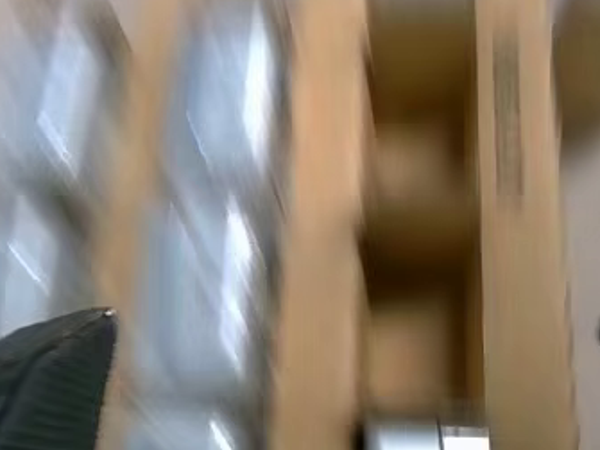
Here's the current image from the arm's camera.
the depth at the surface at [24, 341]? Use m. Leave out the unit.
0.079
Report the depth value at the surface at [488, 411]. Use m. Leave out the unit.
0.131
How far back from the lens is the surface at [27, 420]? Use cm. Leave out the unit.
6.8
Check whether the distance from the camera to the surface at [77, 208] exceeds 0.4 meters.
no
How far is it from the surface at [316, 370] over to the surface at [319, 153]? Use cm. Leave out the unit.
5.1
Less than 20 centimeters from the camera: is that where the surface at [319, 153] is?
yes
